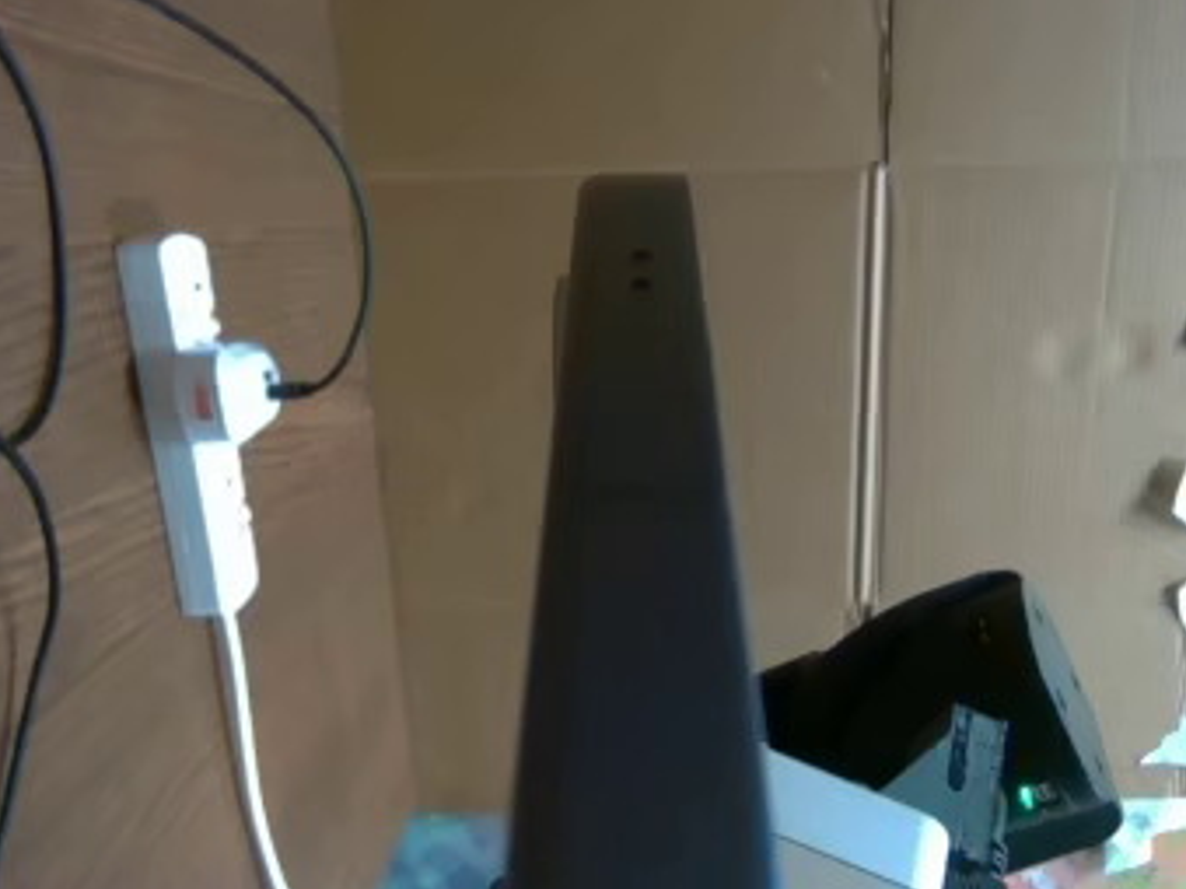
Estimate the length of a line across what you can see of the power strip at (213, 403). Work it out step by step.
Real span: about 20.4 cm
Edges: (183, 236), (248, 598)
Span in the image = sqrt((248 - 183)^2 + (598 - 236)^2) = 368 px
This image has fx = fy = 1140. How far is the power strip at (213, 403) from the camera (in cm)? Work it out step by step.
Distance = focal length * real span / span in the image = 1140 * 20.4 / 368 = 63.2 cm
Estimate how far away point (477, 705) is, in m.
1.11
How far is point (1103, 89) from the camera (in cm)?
89.6
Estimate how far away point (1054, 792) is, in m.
0.26
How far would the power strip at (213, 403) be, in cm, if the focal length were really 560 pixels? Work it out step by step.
Distance = focal length * real span / span in the image = 560 * 20.4 / 368 = 31.0 cm
